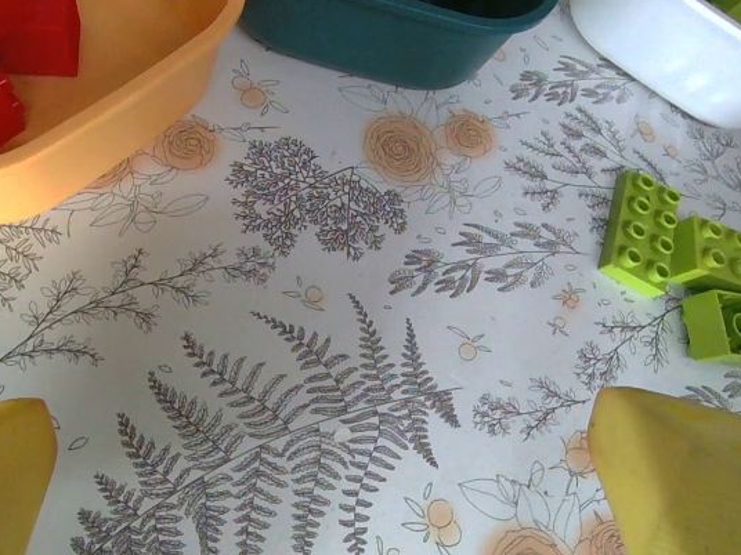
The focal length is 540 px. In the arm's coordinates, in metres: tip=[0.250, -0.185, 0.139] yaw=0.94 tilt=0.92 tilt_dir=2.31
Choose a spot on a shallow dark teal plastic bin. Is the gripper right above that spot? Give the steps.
Shallow dark teal plastic bin: pixel (325, 20)
Spot straight below the gripper: (238, 452)
Offset right in the picture: about 0.025 m
Offset up in the picture: about 0.176 m
Picture right, in the arm's axes = (cos(yaw), sin(yaw)) = (cos(0.94), sin(0.94)) = (0.590, 0.808)
Picture up, in the arm's axes = (-sin(yaw), cos(yaw)) = (-0.808, 0.590)
Move = offset right * picture right + offset up * picture up = 0.025 * (0.590, 0.808) + 0.176 * (-0.808, 0.590) = (-0.127, 0.124) m
New position = tip + move = (0.250, -0.185) + (-0.127, 0.124) = (0.123, -0.061) m
Length of the move = sqrt((-0.127)^2 + 0.124^2) = 0.177 m
Lined up (within 0.02 m)? 0.177 >= 0.02, so no
